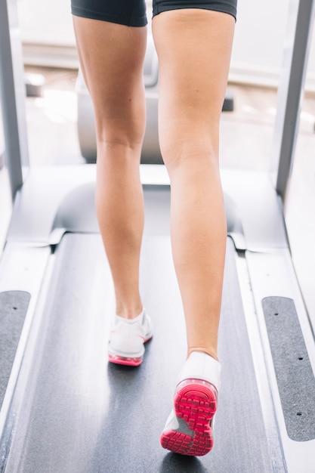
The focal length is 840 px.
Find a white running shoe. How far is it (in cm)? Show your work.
Position in the image: (193, 407)
Edges: (183, 454), (205, 353)
Size in pixels = sqrt((205 - 183)^2 + (454 - 353)^2) = 103 px
Real size ≈ 19.0 cm
Distance from the camera = focal length * real size / size in pixels = 840 * 19.0 / 103 = 155.0 cm
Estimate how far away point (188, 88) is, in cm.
149.3
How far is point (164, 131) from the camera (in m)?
1.543
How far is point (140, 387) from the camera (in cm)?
202.1
